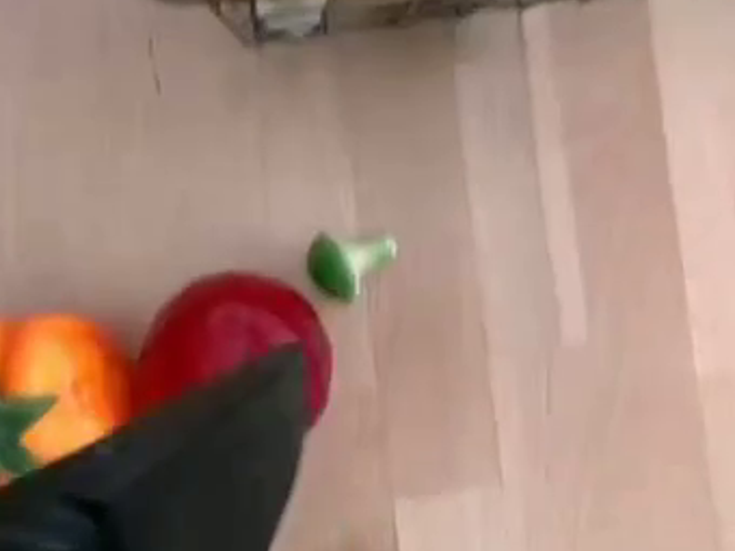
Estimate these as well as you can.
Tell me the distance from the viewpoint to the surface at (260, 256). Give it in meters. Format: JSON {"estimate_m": 0.300}
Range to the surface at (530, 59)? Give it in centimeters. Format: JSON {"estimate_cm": 30.5}
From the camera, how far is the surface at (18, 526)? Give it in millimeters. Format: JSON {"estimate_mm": 62}
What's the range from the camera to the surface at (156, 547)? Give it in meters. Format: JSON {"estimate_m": 0.073}
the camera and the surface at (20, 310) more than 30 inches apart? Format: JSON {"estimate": false}
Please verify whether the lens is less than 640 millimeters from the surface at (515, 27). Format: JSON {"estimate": true}
